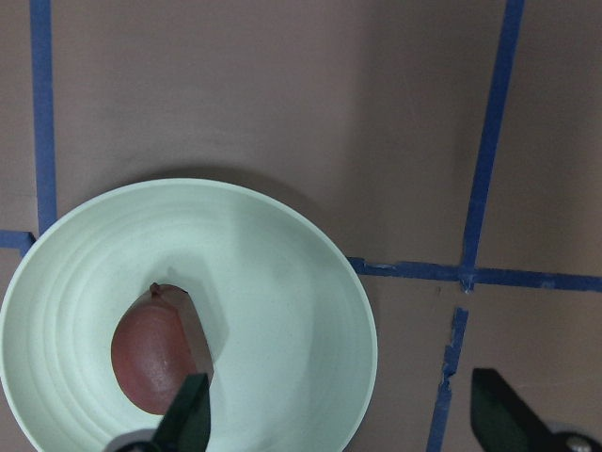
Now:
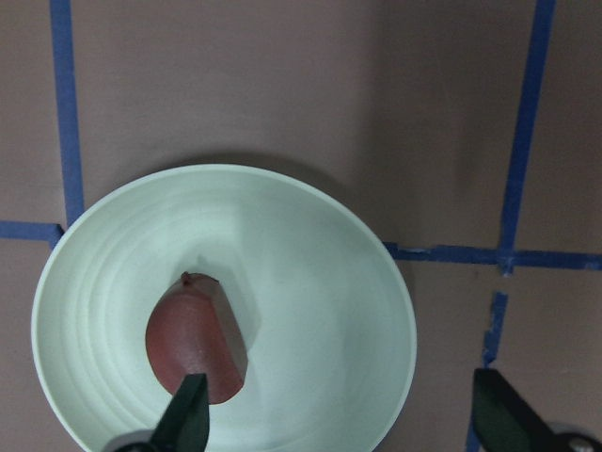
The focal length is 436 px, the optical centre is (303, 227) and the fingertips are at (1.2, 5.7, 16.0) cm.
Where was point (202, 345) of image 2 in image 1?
[167, 356]
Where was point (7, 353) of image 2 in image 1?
out of view
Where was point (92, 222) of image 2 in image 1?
[64, 231]
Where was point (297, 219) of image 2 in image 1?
[267, 233]
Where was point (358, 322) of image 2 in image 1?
[324, 335]
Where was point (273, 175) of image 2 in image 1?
[243, 191]
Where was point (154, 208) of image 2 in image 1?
[127, 219]
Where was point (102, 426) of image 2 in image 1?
[64, 435]
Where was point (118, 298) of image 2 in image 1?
[86, 306]
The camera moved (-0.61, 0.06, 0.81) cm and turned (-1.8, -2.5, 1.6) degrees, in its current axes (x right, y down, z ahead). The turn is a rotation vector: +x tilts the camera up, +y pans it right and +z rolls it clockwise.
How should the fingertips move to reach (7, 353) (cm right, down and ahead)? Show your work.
In image 1: out of view, so can't triangulate
Depth ≈ 25.4 cm
Right of the camera = (x - centre x) * depth / focal length = (7 - 303) * 25.4 / 436 = -17.2 cm
Down from the camera = (y - centre y) * depth / focal length = (353 - 227) * 25.4 / 436 = 7.3 cm
From the fingertips = (right, down, depth) - fingertips = (-17.2, 7.3, 25.4) - (1.2, 5.7, 16.0) = (-18.4, 1.6, 9.4) cm
Would the fingertips close on that exact spot? no
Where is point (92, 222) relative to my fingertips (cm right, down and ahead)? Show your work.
In image 1: (64, 231)
Lens distortion: small
Without the rotation = (64, 231) rotated by (1.8, 2.5, -1.6) degrees = (88, 224)
Shift in x = 88 - 92 = -4 px, too small to triangulate
Depth ≈ 21.2 cm
Right of the camera = (x - centre x) * depth / focal length = (92 - 303) * 21.2 / 436 = -10.3 cm
Down from the camera = (y - centre y) * depth / focal length = (222 - 227) * 21.2 / 436 = -0.2 cm
From the fingertips = (right, down, depth) - fingertips = (-10.3, -0.2, 21.2) - (1.2, 5.7, 16.0) = (-11.5, -5.9, 5.2) cm
Would the fingertips close on that exact spot? no
